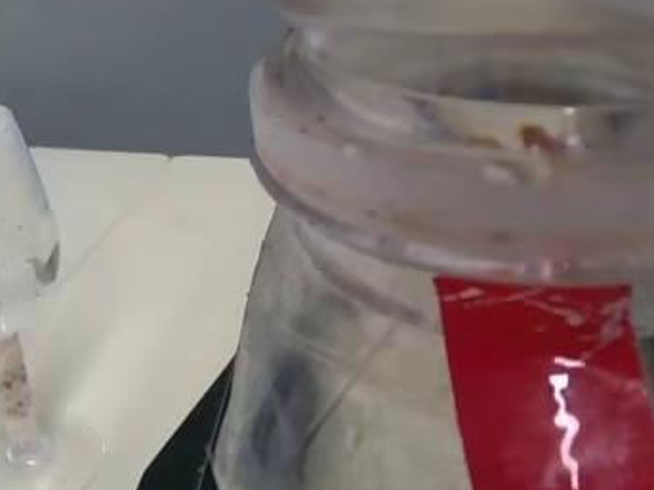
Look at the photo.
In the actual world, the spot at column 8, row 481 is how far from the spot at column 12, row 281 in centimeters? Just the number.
12.4
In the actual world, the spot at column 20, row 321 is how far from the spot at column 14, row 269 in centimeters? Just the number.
2.5
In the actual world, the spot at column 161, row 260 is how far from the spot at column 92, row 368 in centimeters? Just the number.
11.9
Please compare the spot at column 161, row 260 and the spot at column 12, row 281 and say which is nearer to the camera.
spot at column 12, row 281
